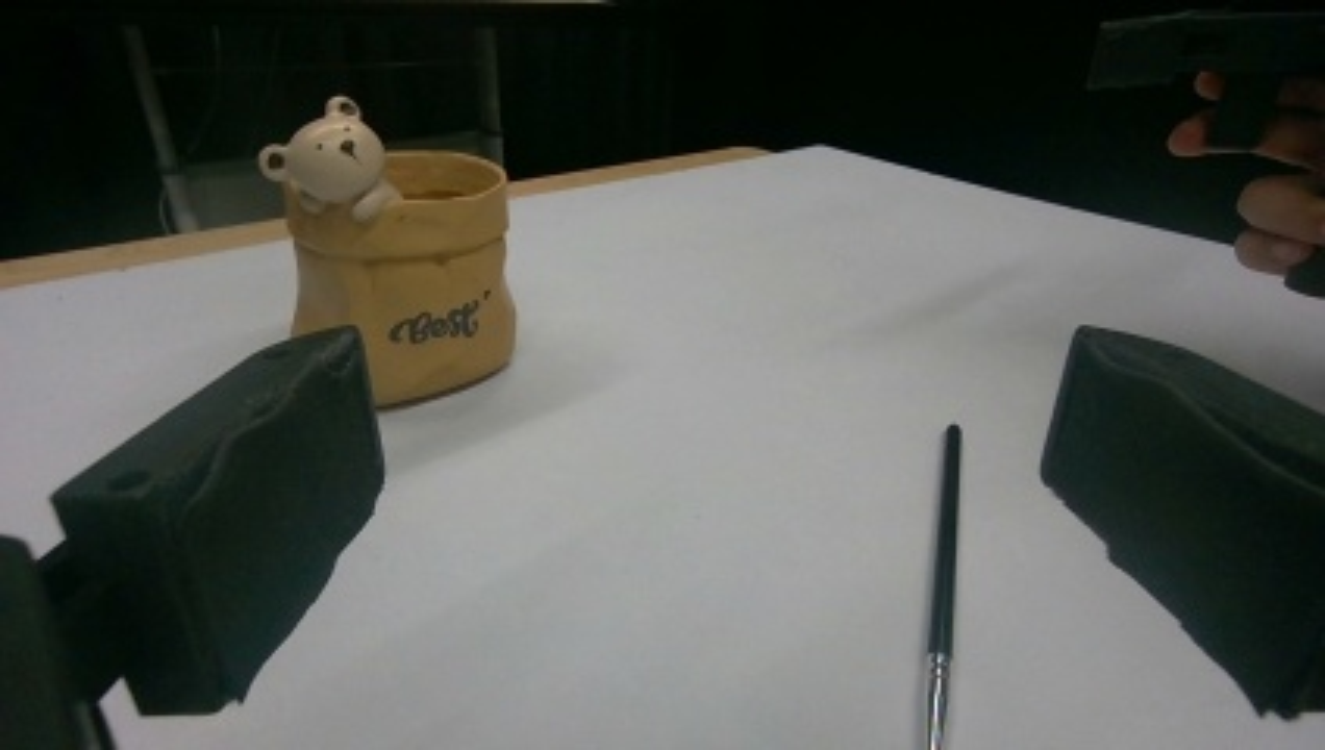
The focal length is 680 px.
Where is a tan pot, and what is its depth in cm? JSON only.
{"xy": [410, 282], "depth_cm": 23.0}
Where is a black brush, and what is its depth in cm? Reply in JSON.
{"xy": [942, 548], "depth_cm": 20.3}
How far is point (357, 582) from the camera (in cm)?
18.2
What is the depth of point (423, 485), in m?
0.217
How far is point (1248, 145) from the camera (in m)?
0.279
